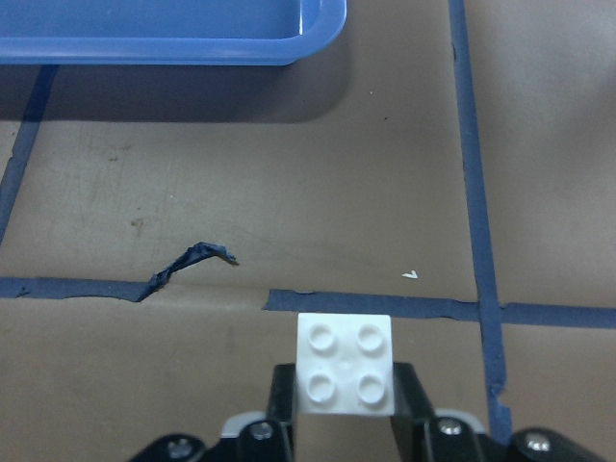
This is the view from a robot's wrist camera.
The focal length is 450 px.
lens-to-spot at <551, 424> distance:
19.1 cm
the spot at <241, 197> depth (from camera):
22.8 cm
the spot at <251, 263> depth value:
21.5 cm
the spot at <122, 370> distance from lens:
19.5 cm
the spot at <375, 146> depth:
24.1 cm
the spot at <384, 311> camera range:
20.8 cm
the spot at <17, 423> range from camera:
18.5 cm
spatial distance the spot at <241, 197> to the spot at <251, 263>:
3.6 cm
